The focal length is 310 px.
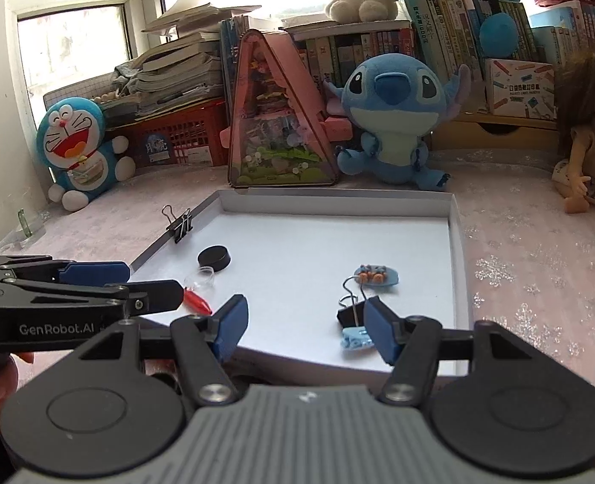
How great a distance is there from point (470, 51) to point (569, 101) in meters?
0.206

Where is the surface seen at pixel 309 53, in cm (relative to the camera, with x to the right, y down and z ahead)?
(2.0, -33.1, 49.2)

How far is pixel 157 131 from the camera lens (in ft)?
2.055

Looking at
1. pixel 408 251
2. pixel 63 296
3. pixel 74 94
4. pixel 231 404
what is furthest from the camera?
pixel 74 94

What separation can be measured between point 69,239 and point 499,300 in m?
0.606

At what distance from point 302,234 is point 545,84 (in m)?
0.463

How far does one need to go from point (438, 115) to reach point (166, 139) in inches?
21.42

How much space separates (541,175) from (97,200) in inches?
33.46

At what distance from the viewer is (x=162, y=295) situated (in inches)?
7.05

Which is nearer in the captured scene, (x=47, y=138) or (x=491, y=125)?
(x=491, y=125)

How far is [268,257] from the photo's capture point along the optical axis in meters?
0.324

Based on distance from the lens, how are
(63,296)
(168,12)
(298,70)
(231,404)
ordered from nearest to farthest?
(231,404) → (63,296) → (298,70) → (168,12)

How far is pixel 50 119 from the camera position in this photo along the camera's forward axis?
0.478 metres

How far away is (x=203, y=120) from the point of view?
56.8 centimetres

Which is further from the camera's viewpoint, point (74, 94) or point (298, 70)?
point (74, 94)

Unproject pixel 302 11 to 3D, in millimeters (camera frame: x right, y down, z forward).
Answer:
(6, -526, 591)

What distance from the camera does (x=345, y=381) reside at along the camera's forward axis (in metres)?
0.167

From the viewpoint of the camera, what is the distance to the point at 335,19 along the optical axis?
0.467m

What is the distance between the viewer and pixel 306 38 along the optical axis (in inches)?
18.46

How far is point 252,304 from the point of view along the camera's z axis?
27.0 centimetres

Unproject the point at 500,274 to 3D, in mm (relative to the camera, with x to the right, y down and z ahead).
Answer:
(182, 32, 244)

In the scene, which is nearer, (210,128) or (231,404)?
(231,404)

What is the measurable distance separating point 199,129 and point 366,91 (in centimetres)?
35.6
